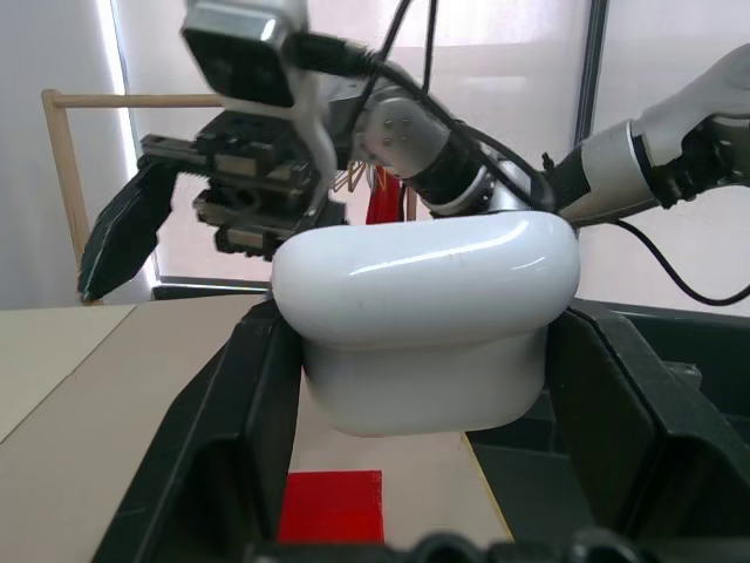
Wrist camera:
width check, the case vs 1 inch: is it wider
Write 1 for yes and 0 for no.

1

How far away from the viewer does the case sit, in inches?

3.0

